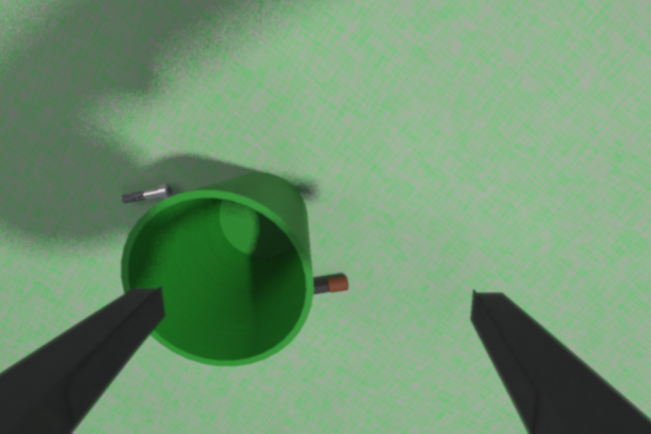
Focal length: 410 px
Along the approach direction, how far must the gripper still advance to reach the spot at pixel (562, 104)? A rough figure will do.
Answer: 0.13m
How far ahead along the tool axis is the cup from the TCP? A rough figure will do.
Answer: 0.11m
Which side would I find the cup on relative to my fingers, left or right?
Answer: Left
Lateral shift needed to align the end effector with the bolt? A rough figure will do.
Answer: Left: 0.11m
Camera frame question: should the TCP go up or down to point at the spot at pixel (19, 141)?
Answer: Up
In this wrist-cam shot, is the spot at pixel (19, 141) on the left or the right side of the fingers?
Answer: Left
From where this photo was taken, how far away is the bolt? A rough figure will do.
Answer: 0.25m
